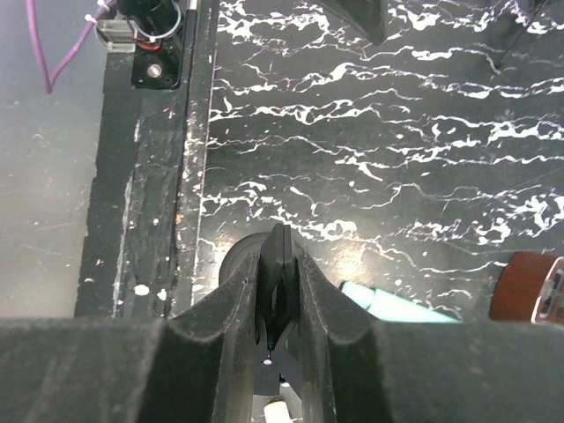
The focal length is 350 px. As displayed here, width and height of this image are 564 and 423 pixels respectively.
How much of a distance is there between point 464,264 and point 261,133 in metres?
0.309

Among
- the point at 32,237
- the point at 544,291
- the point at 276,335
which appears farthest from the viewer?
the point at 32,237

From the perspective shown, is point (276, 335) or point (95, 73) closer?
point (276, 335)

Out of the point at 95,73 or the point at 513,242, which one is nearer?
the point at 513,242

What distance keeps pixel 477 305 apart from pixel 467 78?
0.974 ft

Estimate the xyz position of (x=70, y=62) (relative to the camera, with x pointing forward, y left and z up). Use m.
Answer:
(0.503, 0.313, 0.225)

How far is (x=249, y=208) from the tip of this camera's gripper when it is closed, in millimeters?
307

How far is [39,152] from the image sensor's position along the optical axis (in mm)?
483

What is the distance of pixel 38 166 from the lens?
0.480 metres

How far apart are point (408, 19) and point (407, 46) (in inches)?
1.62

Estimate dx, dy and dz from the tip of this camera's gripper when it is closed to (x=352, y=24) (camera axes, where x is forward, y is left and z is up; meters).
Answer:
(0.119, -0.057, 0.169)

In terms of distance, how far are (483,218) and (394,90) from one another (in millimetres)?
203

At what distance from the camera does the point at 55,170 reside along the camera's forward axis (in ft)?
1.565

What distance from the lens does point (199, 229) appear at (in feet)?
1.485

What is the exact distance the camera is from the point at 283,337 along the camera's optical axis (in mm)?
125

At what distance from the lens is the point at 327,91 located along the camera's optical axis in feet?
1.544

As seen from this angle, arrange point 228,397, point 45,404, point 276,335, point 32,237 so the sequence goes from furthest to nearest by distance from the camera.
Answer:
point 32,237 > point 276,335 > point 228,397 > point 45,404

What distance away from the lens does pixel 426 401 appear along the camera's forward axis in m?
0.029

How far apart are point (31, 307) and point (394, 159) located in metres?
0.513

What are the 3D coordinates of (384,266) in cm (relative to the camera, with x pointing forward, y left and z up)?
(43.0, -12.7, -6.4)

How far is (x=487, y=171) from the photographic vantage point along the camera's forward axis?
0.440 meters

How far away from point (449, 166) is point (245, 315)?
17.13 inches

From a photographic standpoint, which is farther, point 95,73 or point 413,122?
point 95,73

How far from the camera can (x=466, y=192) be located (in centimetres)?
43.8

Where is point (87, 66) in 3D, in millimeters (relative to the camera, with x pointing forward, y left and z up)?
(500, 285, 217)

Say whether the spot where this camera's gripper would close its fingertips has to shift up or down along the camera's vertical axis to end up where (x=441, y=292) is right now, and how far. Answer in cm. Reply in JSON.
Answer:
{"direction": "down", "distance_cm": 7.5}

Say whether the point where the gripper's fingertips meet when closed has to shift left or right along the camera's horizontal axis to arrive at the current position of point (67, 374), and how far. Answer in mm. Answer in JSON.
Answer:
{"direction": "left", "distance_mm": 18}
